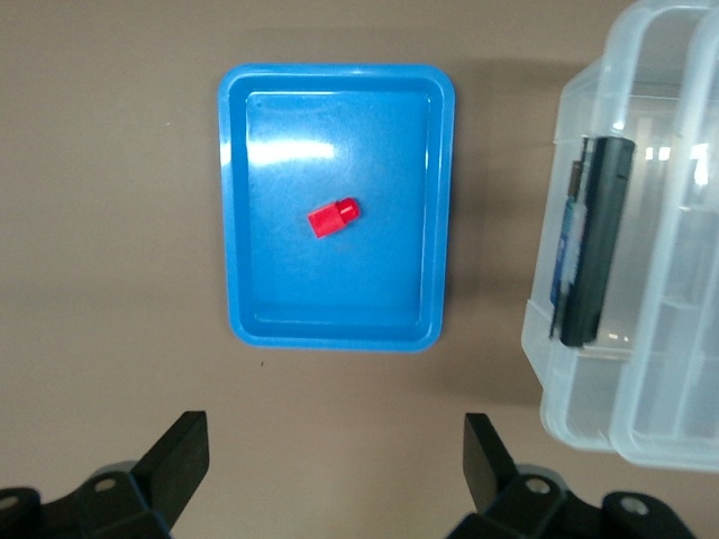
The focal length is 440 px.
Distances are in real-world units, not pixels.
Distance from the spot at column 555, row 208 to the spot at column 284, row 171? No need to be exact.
About 32 cm.

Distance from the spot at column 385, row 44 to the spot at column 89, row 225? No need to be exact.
About 43 cm.

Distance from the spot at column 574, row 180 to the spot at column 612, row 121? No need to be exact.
About 6 cm.

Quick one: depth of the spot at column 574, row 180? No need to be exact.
About 40 cm.

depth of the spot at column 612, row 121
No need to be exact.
About 34 cm.

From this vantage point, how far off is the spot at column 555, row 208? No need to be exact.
About 50 cm.

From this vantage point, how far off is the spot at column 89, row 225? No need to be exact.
About 55 cm.

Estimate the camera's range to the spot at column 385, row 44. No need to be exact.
About 49 cm.

